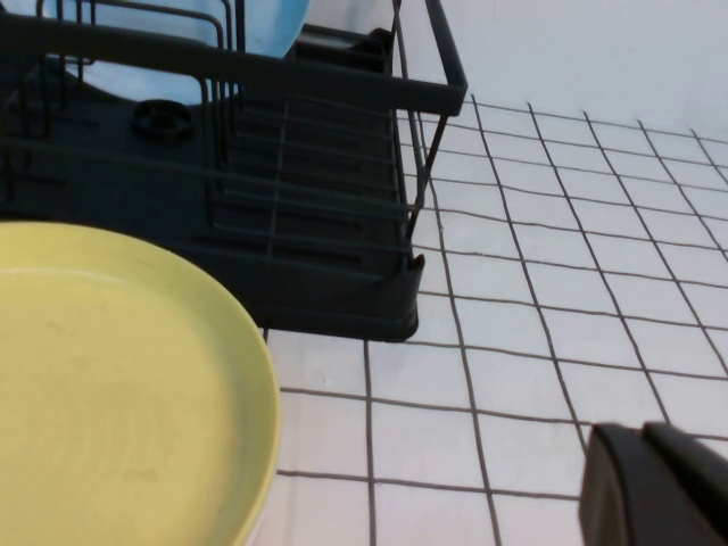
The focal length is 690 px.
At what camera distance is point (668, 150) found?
57.7cm

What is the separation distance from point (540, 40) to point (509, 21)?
3.2cm

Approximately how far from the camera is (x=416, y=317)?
0.367 meters

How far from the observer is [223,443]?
0.849 ft

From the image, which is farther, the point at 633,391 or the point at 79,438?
the point at 633,391

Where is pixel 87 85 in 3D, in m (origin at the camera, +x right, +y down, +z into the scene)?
(-0.171, -0.125, 0.444)

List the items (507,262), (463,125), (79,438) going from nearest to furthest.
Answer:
(79,438), (507,262), (463,125)

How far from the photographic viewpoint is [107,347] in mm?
283

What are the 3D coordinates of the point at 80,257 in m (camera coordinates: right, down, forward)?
(-0.118, -0.010, 0.297)

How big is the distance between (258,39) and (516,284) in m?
0.222

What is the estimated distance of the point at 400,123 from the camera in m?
0.509

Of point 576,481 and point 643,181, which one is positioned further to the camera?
point 643,181

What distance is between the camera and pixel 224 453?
25.6 cm

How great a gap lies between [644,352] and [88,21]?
383 millimetres

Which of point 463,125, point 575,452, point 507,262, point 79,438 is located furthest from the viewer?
point 463,125

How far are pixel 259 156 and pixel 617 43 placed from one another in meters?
0.319

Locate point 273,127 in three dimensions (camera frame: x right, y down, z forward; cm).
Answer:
(-5.4, -10.3, 46.1)

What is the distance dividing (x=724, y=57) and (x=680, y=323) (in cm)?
28.6

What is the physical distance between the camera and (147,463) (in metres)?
0.251

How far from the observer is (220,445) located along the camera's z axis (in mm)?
258

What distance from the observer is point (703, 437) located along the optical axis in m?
0.349

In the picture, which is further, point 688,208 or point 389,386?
point 688,208

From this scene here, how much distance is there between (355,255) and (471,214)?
11.5cm
